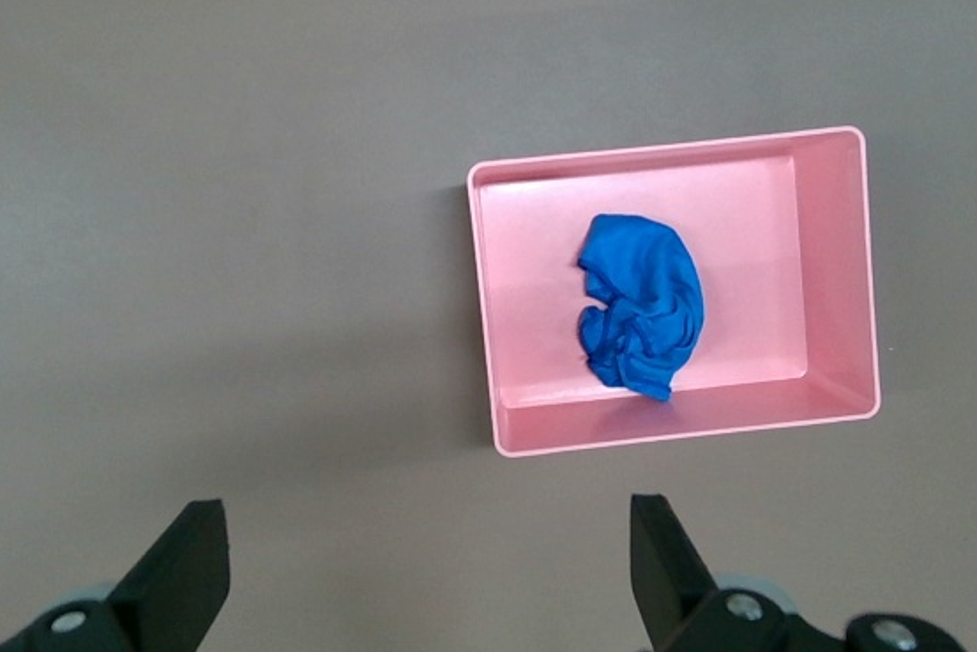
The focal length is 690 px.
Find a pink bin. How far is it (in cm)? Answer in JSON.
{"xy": [765, 209], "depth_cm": 64.8}
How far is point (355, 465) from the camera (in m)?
0.667
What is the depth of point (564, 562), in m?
0.677
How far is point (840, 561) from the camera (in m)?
0.680
